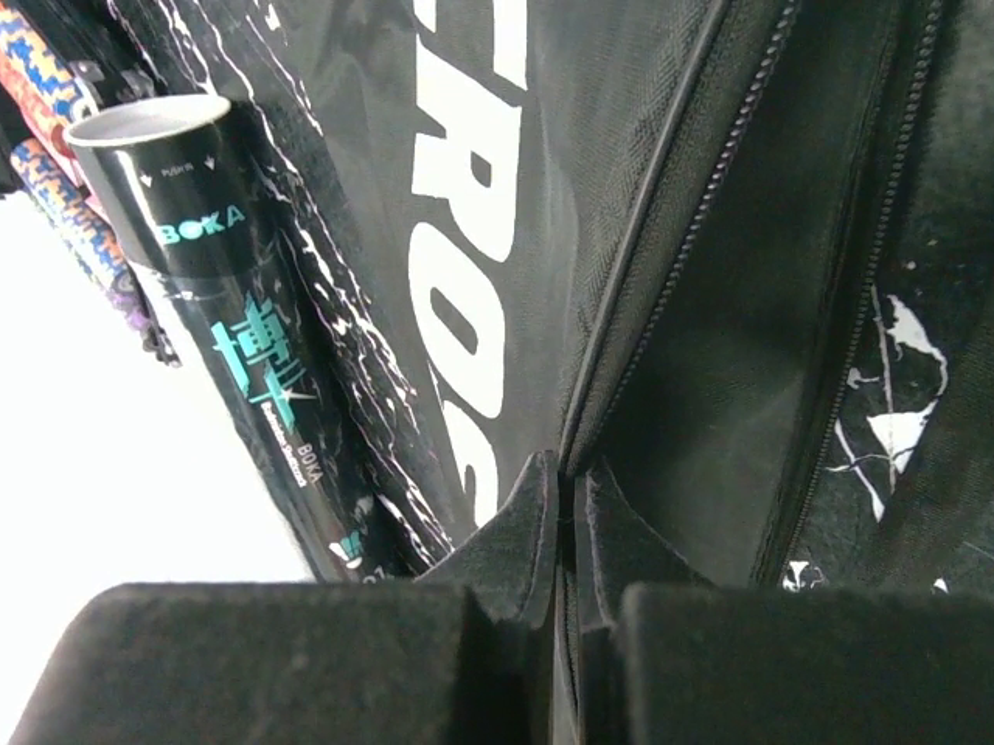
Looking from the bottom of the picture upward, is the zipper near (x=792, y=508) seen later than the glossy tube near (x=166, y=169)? no
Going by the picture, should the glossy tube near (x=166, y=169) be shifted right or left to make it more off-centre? left
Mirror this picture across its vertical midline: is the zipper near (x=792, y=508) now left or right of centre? left
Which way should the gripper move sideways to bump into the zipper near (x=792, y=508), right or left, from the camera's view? right
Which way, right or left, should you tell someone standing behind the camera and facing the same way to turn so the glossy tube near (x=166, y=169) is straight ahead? left
